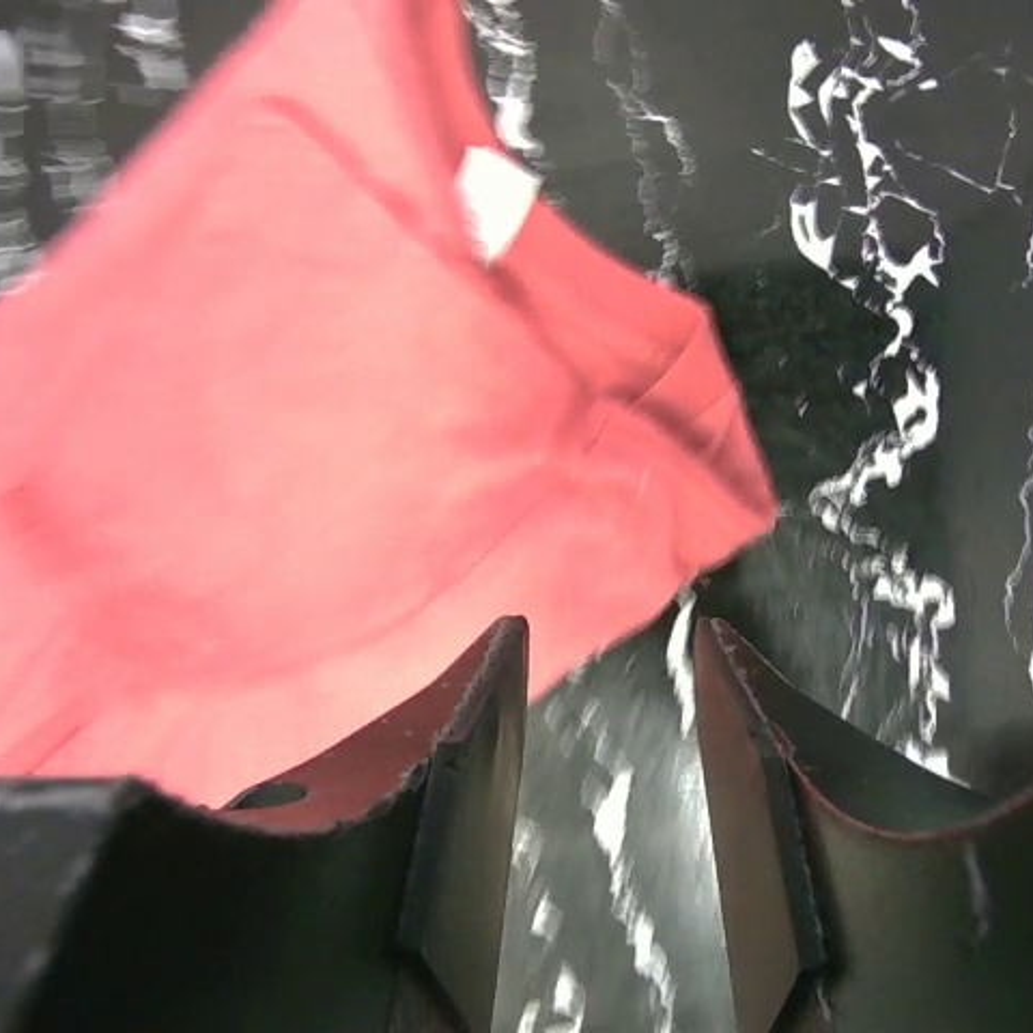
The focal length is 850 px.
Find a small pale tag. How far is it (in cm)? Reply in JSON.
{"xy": [496, 188], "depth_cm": 30.4}
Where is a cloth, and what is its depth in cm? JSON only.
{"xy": [272, 440], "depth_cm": 31.7}
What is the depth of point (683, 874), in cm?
33.5
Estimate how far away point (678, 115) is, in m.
0.301
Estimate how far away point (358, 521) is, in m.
0.318
